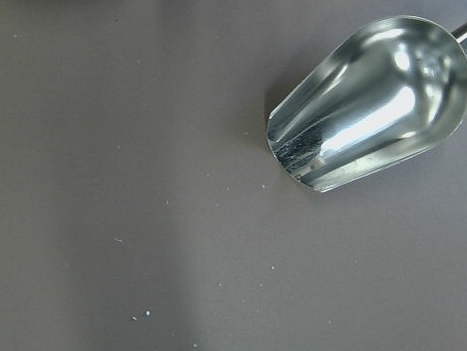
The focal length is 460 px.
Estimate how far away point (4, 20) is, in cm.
35.3
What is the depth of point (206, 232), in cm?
35.8
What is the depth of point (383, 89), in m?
0.332
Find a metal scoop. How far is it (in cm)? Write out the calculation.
Position in the image: (386, 98)
Opposite edges: (392, 18), (444, 139)
Size in pixels = √((444 - 392)² + (139 - 18)²) = 132 px
Actual size ≈ 9.4 cm
Distance = focal length · actual size / size in pixels = 460 · 9.4 / 132 = 32.8 cm
